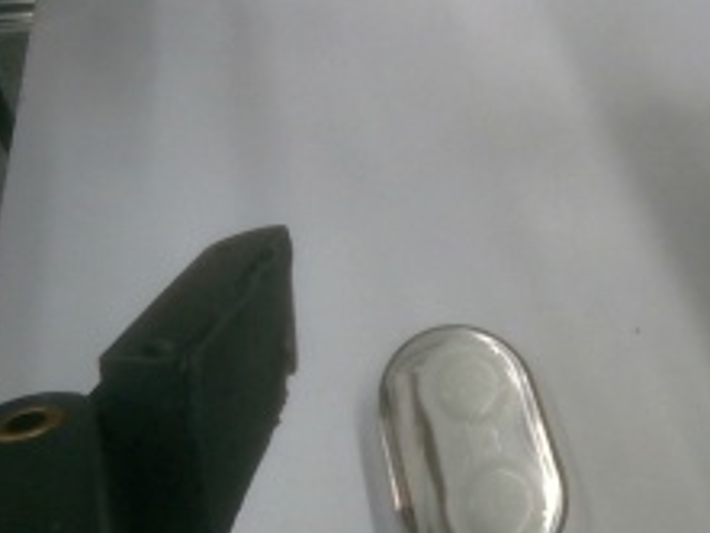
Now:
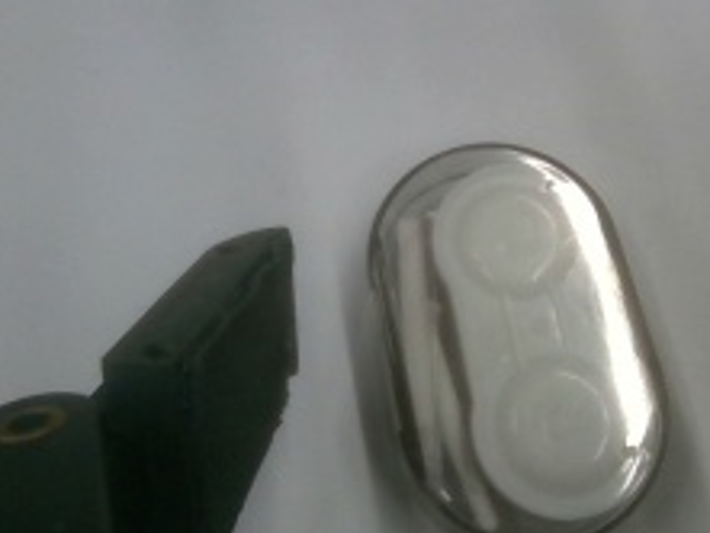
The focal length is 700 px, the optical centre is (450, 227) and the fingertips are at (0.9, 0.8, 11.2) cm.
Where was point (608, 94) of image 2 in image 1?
[531, 291]
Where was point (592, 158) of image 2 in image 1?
[521, 335]
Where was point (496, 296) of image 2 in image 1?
[459, 422]
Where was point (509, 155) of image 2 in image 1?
[467, 332]
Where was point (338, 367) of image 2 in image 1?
[355, 475]
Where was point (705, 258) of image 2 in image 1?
[595, 397]
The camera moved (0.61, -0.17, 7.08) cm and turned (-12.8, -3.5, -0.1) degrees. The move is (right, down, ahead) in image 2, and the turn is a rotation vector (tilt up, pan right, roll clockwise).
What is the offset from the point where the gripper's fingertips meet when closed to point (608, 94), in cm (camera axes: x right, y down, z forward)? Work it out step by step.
Match in image 1: (531, 291)
Lens distortion: small
With the camera's turn undone = (531, 291) rotated by (12.8, 3.5, 0.1) degrees = (575, 134)
Parallax in y = 134 − 94 = 40 px
Pixels from centre = 134 − 227 = -93 px
Depth = (focal length × move down − pixels from centre × move ahead) ÷ parallax = (700 × (-0.17) − (-93) × 7.08) ÷ 40 = (-119 − (-658.44)) ÷ 40 = 539.44 ÷ 40 = 13.5 cm
Right of the camera = (x − centre x) × depth ÷ focal length = (608 − 450) × 13.5 ÷ 700 = 3.0 cm
Down from the camera = (y − centre y) × depth ÷ focal length = (94 − 227) × 13.5 ÷ 700 = -2.6 cm
From the fingertips = (right, down, depth) − fingertips = (3.0, -2.6, 13.5) − (0.9, 0.8, 11.2) = (2.1, -3.4, 2.3) cm
Between the fingers? no
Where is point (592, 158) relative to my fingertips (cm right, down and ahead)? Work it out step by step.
Match in image 1: (521, 335)
Lens distortion: small
With the camera's turn undone = (521, 335) rotated by (12.8, 3.5, 0.1) degrees = (564, 178)
Parallax in x = 564 − 592 = -28 px
Pixels from centre = 564 − 450 = 114 px
Depth = (focal length × move right − pixels from centre × move ahead) ÷ parallax = (700 × 0.61 − 114 × 7.08) ÷ (-28) = (427 − 807.12) ÷ (-28) = -380.12 ÷ (-28) = 13.6 cm
Right of the camera = (x − centre x) × depth ÷ focal length = (592 − 450) × 13.6 ÷ 700 = 2.8 cm
Down from the camera = (y − centre y) × depth ÷ focal length = (158 − 227) × 13.6 ÷ 700 = -1.3 cm
From the fingertips = (right, down, depth) − fingertips = (2.8, -1.3, 13.6) − (0.9, 0.8, 11.2) = (1.9, -2.1, 2.4) cm
Between the fingers? no
